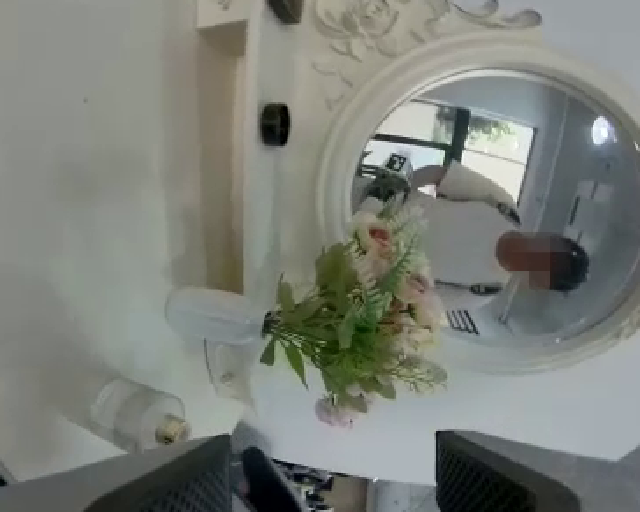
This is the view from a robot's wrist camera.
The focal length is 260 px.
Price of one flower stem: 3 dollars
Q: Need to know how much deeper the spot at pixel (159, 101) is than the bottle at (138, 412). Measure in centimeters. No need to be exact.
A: around 7 centimetres
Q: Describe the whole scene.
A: The view is turned on its side and shows a white dressing table with an ornate round-framed mirror, a pale vase of pink and cream flowers, and a clear bottle with a gold-coloured neck. A person in a white top is reflected in the mirror, with a bright window behind them. Two dark gripper fingers show at the bottom edge.
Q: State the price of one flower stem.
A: One flower stem costs 3 dollars.
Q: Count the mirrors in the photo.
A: There is one mirror.
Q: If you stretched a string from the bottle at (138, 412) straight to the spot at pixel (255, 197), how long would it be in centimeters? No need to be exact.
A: around 25 centimetres
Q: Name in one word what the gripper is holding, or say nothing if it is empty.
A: Nothing
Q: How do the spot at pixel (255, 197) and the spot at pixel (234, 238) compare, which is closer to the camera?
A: the spot at pixel (255, 197)
